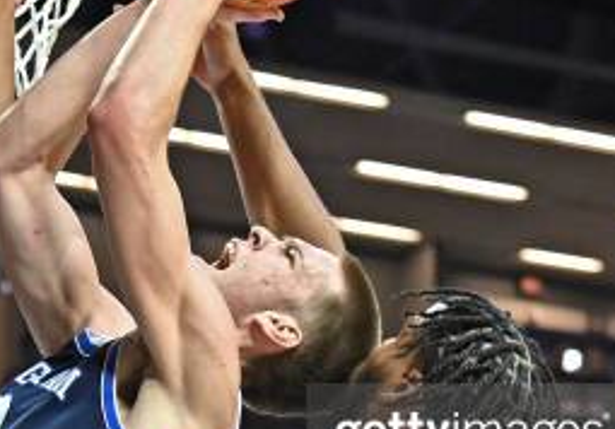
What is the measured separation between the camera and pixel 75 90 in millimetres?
4036

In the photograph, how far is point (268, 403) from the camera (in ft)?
13.7

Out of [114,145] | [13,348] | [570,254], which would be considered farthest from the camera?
[570,254]

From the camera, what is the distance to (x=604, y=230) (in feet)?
71.3

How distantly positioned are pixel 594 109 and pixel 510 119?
2.14 ft

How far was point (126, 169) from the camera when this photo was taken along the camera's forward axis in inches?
147

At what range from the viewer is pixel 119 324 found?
13.3 ft

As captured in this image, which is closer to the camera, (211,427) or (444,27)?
(211,427)

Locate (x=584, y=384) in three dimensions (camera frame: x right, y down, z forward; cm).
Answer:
(220, 135, 1976)

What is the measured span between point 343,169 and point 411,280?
165 centimetres

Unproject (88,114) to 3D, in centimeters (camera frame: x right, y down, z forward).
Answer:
(-34, -16, 383)

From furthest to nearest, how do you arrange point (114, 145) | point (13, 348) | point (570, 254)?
point (570, 254) > point (13, 348) > point (114, 145)

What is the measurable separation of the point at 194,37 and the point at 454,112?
49.3 feet

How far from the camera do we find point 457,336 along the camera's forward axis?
4391 mm

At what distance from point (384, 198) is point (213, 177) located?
6.37ft

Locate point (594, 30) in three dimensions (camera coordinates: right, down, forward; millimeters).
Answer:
(2059, -1324, 17963)

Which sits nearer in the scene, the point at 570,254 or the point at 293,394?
the point at 293,394

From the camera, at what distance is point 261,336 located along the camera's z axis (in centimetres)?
399

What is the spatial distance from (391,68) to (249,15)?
44.7 feet

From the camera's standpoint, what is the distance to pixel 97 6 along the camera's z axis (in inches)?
598

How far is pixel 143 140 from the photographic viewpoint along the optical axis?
3721 millimetres

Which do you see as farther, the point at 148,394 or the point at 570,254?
the point at 570,254

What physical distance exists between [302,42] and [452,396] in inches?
516
